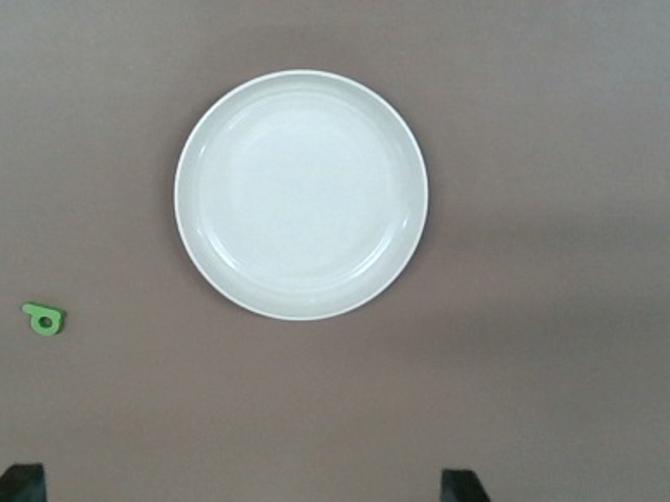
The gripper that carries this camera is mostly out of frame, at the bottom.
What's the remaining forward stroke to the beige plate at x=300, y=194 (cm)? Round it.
39 cm.

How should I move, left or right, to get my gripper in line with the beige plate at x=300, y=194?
Right.

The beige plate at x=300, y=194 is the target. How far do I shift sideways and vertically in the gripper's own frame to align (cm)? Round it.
Right by 2 cm; up by 5 cm.

